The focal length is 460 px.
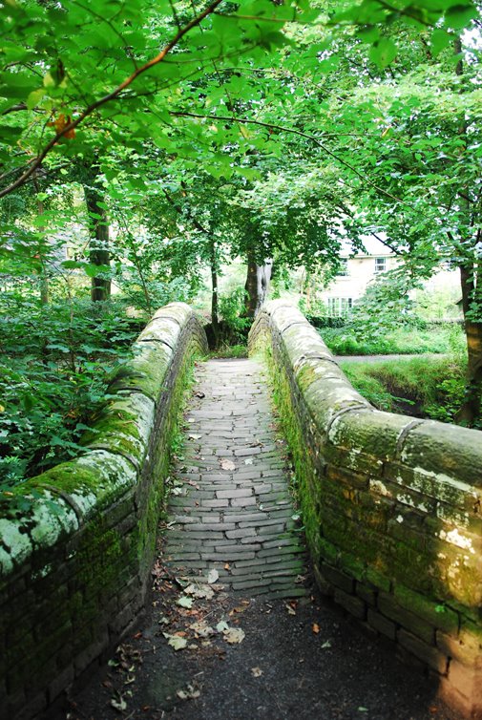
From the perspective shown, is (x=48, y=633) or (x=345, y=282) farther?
(x=345, y=282)

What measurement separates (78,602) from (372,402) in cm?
608

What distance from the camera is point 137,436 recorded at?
3.54 meters

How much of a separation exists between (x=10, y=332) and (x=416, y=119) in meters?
6.48

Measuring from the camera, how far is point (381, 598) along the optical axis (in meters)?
3.00

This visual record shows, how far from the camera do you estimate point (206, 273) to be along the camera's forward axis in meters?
17.3

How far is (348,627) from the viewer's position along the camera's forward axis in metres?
3.25

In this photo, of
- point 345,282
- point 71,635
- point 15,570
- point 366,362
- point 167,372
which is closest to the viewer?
point 15,570

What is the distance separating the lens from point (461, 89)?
792cm

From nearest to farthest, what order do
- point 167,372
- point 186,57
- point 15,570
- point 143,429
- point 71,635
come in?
point 186,57 → point 15,570 → point 71,635 → point 143,429 → point 167,372

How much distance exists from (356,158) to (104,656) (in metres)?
5.69

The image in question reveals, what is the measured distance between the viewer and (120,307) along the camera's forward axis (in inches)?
329

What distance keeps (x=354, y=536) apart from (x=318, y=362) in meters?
2.05

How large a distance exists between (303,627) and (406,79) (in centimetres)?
747

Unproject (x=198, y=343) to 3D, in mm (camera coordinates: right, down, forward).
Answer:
(-945, -367, 10008)

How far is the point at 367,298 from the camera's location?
793cm

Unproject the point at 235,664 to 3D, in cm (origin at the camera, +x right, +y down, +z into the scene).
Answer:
(-4, 200, 300)

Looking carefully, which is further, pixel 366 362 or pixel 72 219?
pixel 366 362

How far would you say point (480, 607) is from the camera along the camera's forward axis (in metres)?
2.41

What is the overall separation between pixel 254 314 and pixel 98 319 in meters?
10.9

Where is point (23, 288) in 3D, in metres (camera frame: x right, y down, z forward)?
(-2.68, -0.88, 5.61)

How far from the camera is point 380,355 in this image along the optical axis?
18422 millimetres

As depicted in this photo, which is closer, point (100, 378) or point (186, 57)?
point (186, 57)
